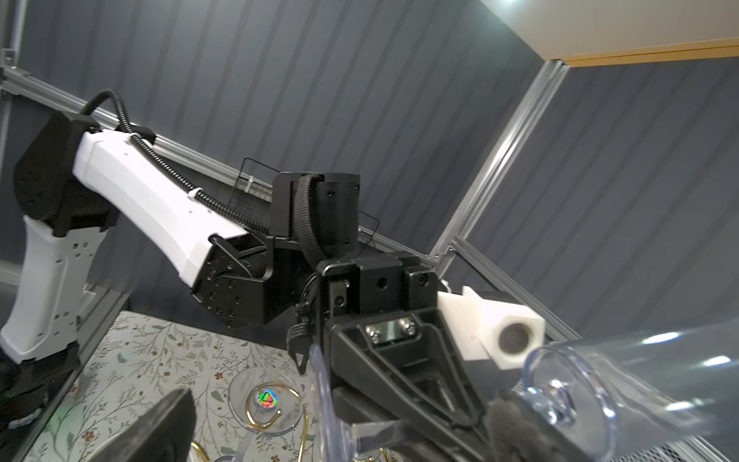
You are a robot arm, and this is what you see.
Seen from the camera, the surface at (332,21) lies at a depth of 63.1cm.
Seen from the camera, the surface at (388,128) lies at a depth of 75.0cm.
Seen from the camera, the surface at (707,5) lies at a depth of 48.1cm.
Seen from the camera, the surface at (220,72) lies at a depth of 60.3cm.
